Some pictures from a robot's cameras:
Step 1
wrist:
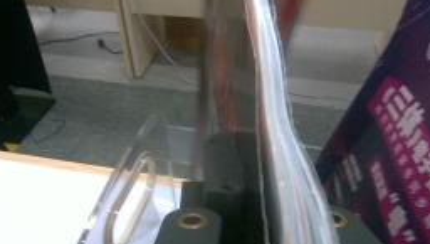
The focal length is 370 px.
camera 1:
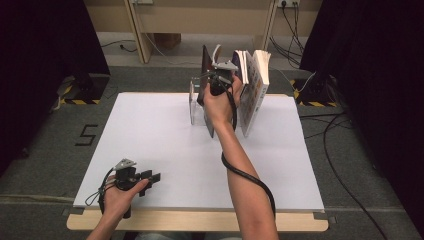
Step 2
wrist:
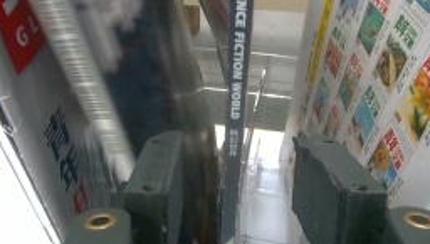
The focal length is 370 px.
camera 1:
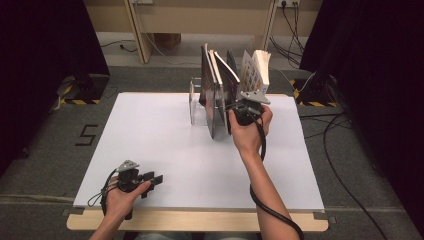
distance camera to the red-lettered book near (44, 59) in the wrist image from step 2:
13 cm
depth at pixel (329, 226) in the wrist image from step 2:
8 cm
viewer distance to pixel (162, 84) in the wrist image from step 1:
164 cm
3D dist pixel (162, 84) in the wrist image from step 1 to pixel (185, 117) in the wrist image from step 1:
26 cm
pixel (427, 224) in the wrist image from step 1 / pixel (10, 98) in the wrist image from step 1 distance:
158 cm
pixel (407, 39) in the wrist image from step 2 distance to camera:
15 cm
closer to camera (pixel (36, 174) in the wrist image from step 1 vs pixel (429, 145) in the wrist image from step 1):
pixel (429, 145) in the wrist image from step 1
